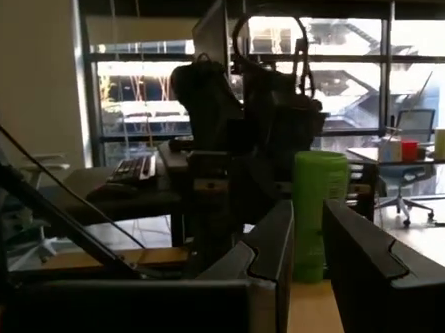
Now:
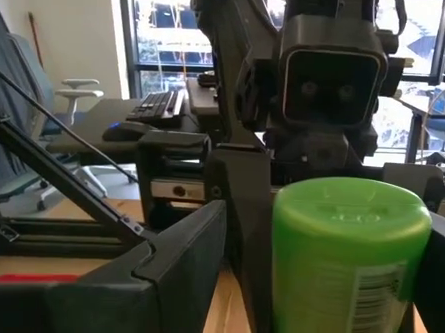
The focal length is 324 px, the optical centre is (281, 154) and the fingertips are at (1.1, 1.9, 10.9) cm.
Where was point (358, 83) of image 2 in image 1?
[306, 124]
